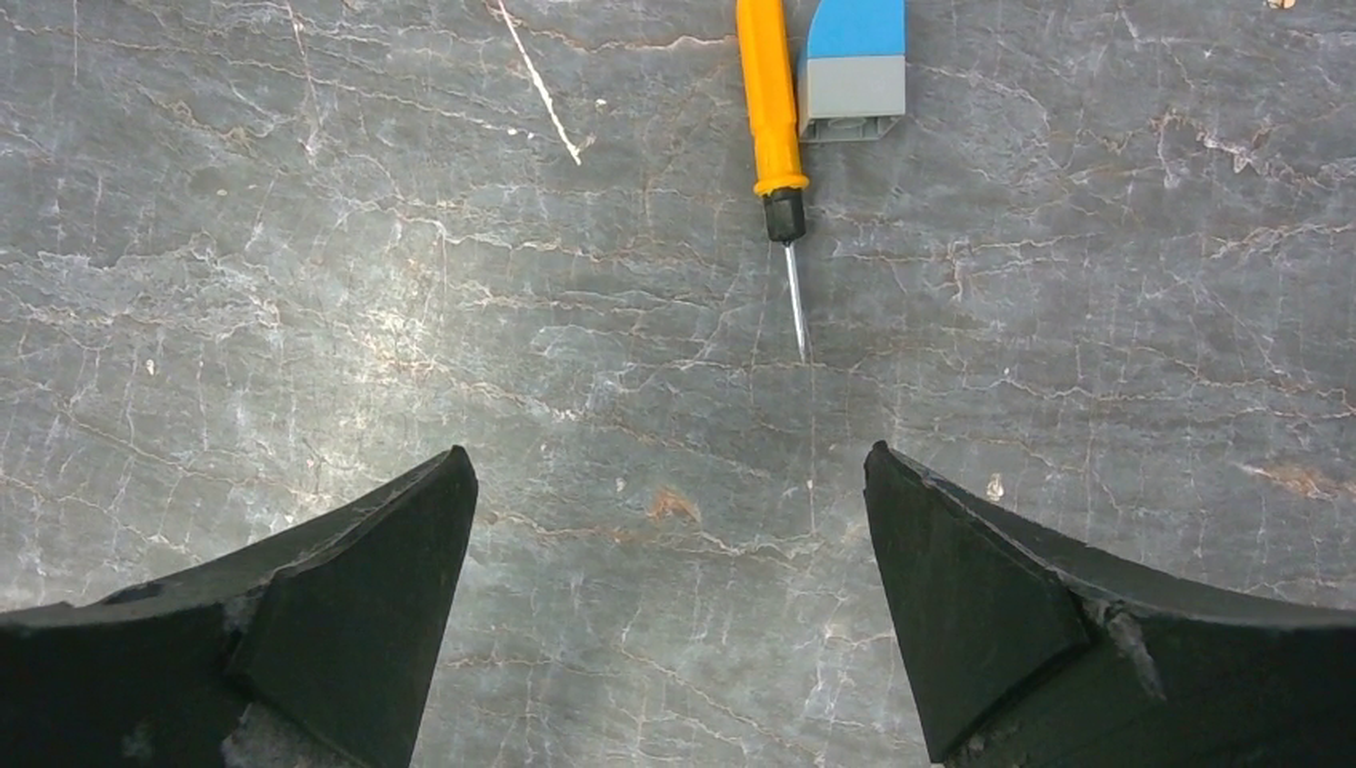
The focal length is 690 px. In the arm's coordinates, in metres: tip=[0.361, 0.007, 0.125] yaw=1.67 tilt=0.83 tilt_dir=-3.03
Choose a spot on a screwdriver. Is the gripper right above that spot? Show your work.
Screwdriver: pixel (784, 199)
Where the gripper would land: (672, 412)
Offset right in the image ≈ 0.040 m
Offset up in the image ≈ 0.077 m
Image right, in the arm's axes = (cos(yaw), sin(yaw)) = (cos(1.67), sin(1.67)) = (-0.099, 0.995)
Image up, in the arm's axes = (-sin(yaw), cos(yaw)) = (-0.995, -0.099)
Move = offset right × image right + offset up × image up = 0.040 × (-0.099, 0.995) + 0.077 × (-0.995, -0.099) = (-0.081, 0.032) m
Goal = tip + move = (0.361, 0.007) + (-0.081, 0.032) = (0.280, 0.039) m
Length of the move = √((-0.081)² + 0.032²) = 0.087 m
Lined up (within 0.02 m)? 0.087 ≥ 0.02, so no
